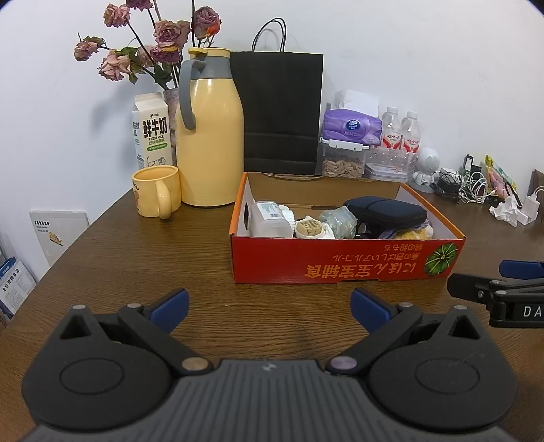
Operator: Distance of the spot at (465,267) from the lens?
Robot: 13.6 in
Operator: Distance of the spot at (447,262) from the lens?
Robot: 12.0 in
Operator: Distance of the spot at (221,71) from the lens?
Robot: 15.9 in
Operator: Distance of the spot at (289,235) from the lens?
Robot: 12.8 in
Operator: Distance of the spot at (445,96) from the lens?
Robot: 22.8 in
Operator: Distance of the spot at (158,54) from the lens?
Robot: 15.4 in
